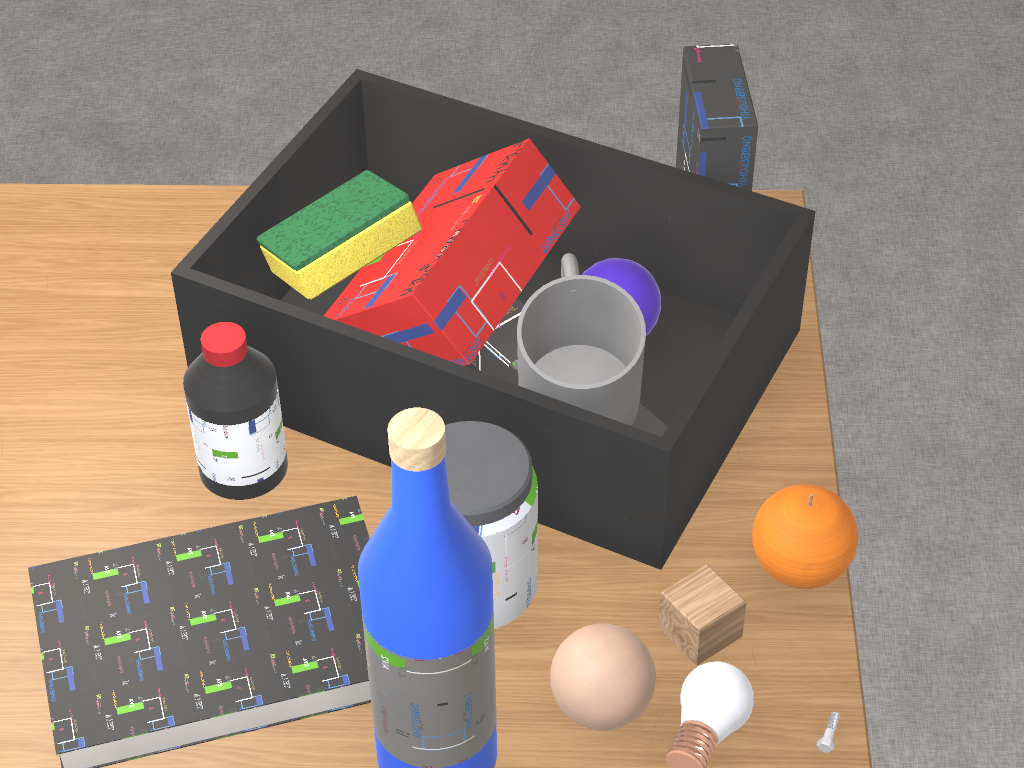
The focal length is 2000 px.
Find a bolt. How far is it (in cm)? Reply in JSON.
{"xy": [829, 733], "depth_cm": 126.0}
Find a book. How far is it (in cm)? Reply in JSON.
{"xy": [203, 634], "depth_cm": 129.7}
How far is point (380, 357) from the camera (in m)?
1.351
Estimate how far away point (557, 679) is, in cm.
124.4
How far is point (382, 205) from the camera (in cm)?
142.9
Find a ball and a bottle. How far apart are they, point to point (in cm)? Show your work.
Ball: at (603, 677), depth ≈ 122.8 cm
Bottle: at (235, 415), depth ≈ 134.8 cm
Gap in the image plane ≈ 29.0 cm
Depth gap = 134.8 − 122.8 = 12.0 cm
Distance = √(gap in the image plane² + depth gap²) = √(29.0² + 12.0²) = 31.4 cm
